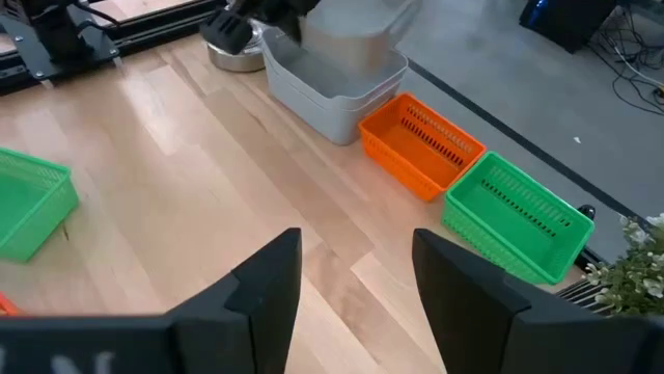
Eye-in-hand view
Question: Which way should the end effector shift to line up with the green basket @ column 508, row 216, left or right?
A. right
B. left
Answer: A

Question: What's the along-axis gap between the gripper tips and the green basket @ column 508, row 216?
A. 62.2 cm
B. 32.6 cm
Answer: B

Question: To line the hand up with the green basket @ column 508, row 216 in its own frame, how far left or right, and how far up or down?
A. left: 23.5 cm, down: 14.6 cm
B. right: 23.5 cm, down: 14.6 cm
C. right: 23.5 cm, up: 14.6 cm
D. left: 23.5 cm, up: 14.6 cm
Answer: B

